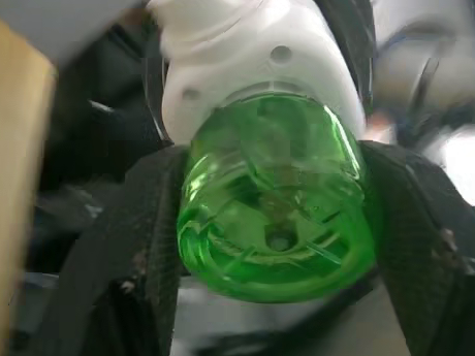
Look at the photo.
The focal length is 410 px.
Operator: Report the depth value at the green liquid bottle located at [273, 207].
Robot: 7.8 centimeters
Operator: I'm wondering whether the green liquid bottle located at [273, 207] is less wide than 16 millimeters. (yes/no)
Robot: No
